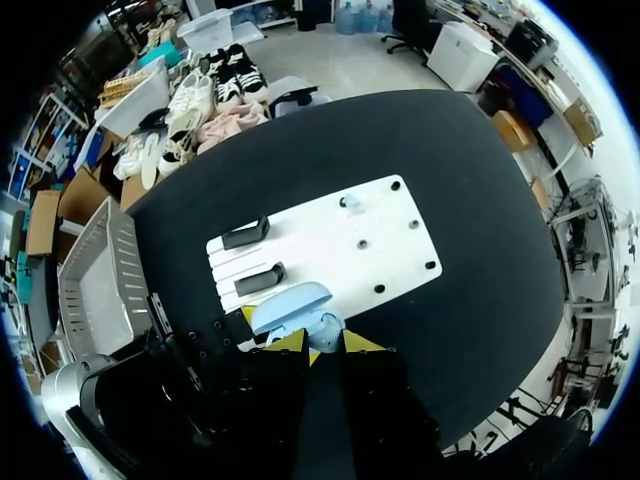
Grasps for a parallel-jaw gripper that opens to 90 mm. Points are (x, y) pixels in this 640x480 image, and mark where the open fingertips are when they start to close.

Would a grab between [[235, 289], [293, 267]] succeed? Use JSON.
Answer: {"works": false, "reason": "blocked"}

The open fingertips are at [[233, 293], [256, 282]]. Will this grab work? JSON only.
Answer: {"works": false, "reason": "finger_hits_object"}

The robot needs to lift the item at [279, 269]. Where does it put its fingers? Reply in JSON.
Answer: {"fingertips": [[234, 294], [292, 259]]}

